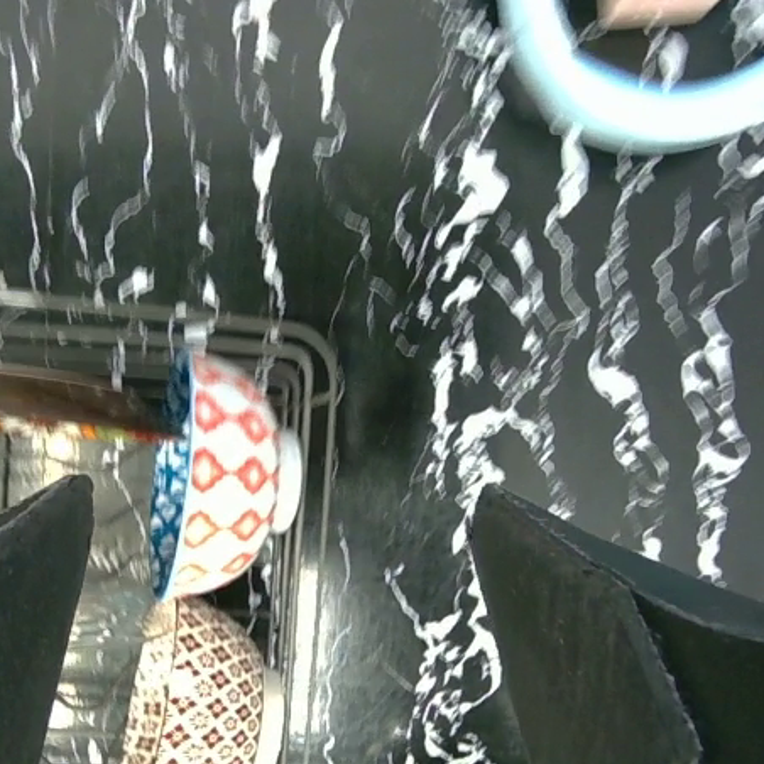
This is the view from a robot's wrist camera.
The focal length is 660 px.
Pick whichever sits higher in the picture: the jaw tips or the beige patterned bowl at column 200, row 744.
The jaw tips
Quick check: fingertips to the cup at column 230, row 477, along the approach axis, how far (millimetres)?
69 millimeters
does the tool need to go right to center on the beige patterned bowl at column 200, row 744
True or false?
False
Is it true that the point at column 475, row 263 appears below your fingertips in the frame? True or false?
False
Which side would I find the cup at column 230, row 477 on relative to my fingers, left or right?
Left
